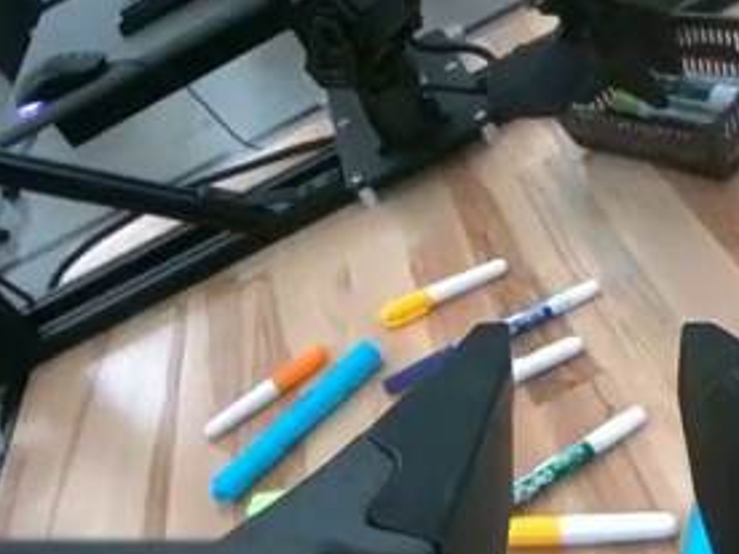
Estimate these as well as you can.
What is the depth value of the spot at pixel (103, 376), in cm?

Close to 69.0 centimetres.

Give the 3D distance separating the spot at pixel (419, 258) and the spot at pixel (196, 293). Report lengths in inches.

approx 8.0 inches

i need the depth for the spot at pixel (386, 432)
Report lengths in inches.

Looks like 3.1 inches.

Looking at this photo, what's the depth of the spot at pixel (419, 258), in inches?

The camera is 23.6 inches from the spot at pixel (419, 258).

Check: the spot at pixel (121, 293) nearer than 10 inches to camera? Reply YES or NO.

NO.

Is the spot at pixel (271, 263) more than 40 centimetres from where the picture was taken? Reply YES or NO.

YES.

